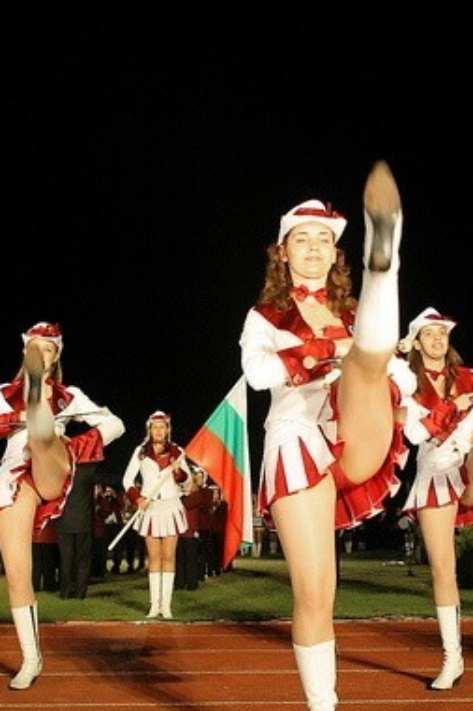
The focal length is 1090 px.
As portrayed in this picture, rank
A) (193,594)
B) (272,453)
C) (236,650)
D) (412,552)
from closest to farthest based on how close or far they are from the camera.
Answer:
(272,453) → (236,650) → (193,594) → (412,552)

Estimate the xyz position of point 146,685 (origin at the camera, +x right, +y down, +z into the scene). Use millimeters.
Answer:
(-511, 1881, 6212)

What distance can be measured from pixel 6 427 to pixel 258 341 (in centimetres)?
253

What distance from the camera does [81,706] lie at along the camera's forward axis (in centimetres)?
554

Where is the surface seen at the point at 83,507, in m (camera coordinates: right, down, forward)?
(-2.04, 2.03, 14.59)

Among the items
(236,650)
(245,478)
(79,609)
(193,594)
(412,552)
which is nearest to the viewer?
(245,478)

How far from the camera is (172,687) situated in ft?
20.1

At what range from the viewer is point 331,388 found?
162 inches

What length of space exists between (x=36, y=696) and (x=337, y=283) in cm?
292

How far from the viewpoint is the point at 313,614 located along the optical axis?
3958mm

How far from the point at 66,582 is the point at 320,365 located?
1045cm

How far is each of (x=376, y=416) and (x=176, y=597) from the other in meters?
10.3

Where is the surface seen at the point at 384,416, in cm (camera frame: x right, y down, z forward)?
(54, 22, 395)

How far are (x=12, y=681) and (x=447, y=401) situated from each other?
9.73 ft

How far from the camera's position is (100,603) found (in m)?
12.9

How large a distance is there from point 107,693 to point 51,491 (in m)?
1.15

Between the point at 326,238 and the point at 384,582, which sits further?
the point at 384,582

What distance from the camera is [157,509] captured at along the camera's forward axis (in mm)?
11211

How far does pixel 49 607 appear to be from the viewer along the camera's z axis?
12367mm

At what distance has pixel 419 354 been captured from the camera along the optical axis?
6.47 m

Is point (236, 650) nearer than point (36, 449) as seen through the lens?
No

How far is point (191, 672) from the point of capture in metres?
6.72
